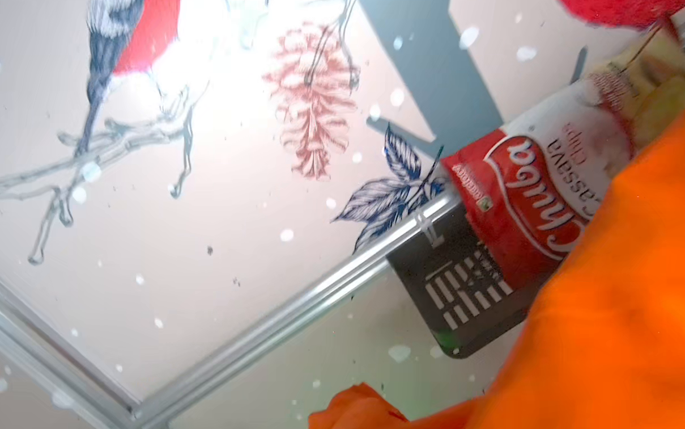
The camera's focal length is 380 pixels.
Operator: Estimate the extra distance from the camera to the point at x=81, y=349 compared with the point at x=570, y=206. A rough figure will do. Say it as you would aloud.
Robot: ninety-nine millimetres
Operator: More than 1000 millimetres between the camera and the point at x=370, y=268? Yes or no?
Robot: no
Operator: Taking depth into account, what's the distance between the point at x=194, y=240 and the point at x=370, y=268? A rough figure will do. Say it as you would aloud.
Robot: two hundred twenty-five millimetres
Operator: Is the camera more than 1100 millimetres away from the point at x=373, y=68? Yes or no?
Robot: no
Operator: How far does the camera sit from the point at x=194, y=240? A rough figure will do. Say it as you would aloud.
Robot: four hundred eighty-one millimetres
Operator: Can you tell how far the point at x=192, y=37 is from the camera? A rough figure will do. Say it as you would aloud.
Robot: four hundred twenty-six millimetres
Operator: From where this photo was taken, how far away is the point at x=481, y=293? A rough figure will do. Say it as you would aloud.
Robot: four hundred thirty-five millimetres
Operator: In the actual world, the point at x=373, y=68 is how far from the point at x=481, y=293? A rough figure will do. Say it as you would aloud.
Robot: two hundred seventy-five millimetres
